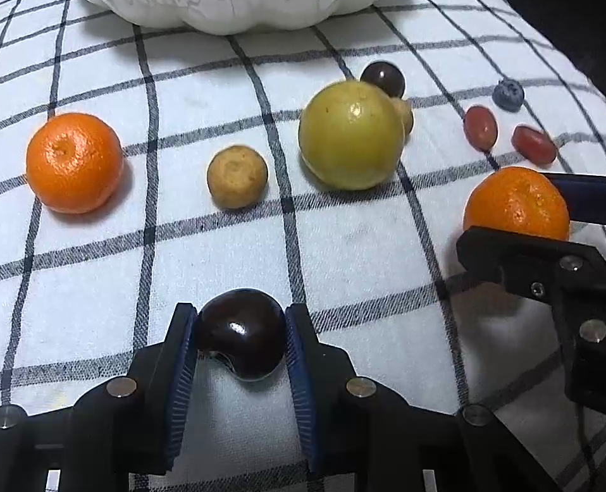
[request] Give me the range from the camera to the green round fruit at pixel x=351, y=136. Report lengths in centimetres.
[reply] 14.9
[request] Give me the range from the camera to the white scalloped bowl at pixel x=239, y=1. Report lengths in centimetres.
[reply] 16.8
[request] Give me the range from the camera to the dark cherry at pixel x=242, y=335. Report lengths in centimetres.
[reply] 10.8
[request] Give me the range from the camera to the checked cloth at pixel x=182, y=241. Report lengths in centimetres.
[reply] 15.6
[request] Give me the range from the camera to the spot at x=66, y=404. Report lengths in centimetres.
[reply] 11.8
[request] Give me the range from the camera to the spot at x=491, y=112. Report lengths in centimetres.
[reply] 19.6
